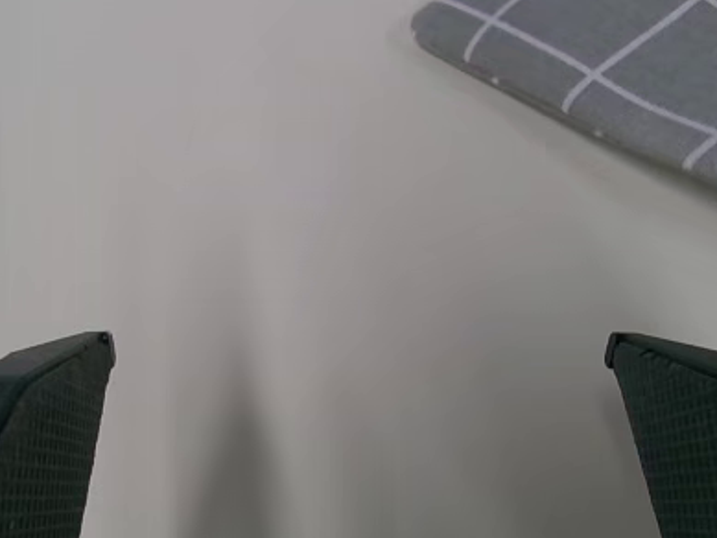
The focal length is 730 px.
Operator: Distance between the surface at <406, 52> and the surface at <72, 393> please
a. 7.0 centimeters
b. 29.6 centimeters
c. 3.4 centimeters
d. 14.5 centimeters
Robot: d. 14.5 centimeters
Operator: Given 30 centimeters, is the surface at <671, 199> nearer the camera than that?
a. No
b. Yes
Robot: b. Yes
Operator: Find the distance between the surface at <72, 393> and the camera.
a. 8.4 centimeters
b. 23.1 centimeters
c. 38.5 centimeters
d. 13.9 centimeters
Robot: a. 8.4 centimeters
